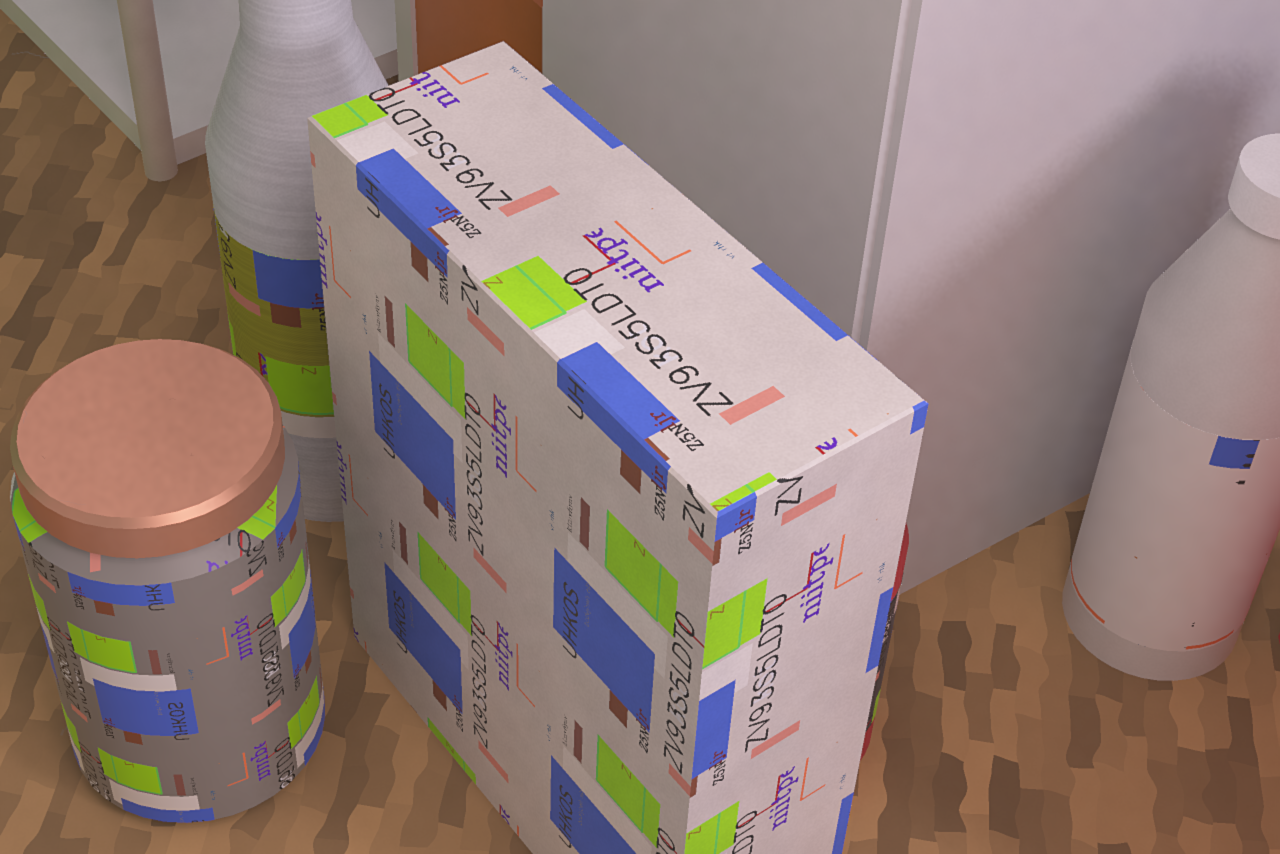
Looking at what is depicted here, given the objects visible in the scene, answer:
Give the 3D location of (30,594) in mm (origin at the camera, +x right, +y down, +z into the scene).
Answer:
(-196, 54, 670)

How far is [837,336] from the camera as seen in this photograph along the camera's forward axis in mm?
467

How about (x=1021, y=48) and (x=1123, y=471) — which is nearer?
(x=1021, y=48)

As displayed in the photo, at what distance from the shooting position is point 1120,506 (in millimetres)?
627

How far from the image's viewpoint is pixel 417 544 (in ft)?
1.901

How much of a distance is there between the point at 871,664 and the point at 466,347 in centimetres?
12.7

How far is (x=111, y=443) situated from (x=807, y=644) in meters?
0.188

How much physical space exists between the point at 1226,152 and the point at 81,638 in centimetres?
36.2

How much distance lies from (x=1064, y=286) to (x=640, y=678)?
20.8 centimetres

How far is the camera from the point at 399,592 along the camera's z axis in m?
0.609

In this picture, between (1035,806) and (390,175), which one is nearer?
(390,175)

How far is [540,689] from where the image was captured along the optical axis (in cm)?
54.9

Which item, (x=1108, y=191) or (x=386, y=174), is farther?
(x=1108, y=191)

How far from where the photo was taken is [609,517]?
0.470 metres

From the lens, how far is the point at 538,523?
1.654ft

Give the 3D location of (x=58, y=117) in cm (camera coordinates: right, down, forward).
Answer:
(-23.6, -12.6, 84.7)

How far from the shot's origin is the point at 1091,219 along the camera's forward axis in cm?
60.8

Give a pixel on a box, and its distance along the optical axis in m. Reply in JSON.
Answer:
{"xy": [600, 475], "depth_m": 0.465}
